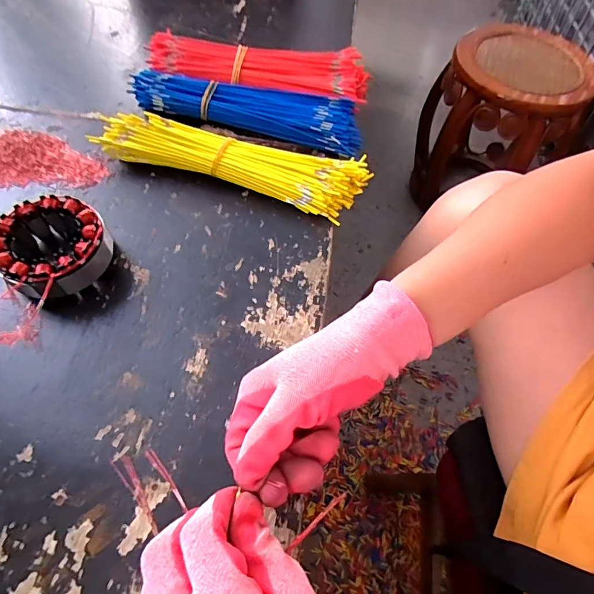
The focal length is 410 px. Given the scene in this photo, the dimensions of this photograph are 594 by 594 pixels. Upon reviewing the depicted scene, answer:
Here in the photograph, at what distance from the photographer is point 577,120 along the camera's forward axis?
2.834 ft

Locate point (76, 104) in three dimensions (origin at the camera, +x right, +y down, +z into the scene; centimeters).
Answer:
(-25.1, -21.9, 49.6)

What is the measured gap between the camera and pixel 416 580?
0.706 meters

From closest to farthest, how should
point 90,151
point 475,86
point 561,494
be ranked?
1. point 561,494
2. point 90,151
3. point 475,86

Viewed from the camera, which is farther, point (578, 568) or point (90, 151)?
point (90, 151)

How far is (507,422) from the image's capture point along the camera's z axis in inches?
16.23

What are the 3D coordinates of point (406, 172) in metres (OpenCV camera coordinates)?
(0.323, -0.361, 1.225)

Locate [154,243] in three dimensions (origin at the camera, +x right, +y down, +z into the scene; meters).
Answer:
(-0.131, -0.048, 0.391)

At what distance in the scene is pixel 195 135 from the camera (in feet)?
1.416

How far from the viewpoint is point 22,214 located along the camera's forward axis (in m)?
0.359

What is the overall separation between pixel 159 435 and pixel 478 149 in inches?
53.02

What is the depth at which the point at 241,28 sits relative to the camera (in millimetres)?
597

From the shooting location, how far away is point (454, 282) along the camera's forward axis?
258 mm

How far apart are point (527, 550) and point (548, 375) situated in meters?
0.155

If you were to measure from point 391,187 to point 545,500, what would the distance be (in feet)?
3.226

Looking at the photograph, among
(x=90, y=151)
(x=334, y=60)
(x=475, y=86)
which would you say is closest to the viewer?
(x=90, y=151)

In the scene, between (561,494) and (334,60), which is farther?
(334,60)

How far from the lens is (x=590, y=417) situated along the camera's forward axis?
35.8cm

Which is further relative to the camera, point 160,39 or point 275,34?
point 275,34

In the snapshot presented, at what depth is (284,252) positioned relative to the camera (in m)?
0.385

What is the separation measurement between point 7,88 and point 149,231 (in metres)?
0.278

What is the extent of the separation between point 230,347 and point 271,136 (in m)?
0.254

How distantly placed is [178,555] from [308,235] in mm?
284
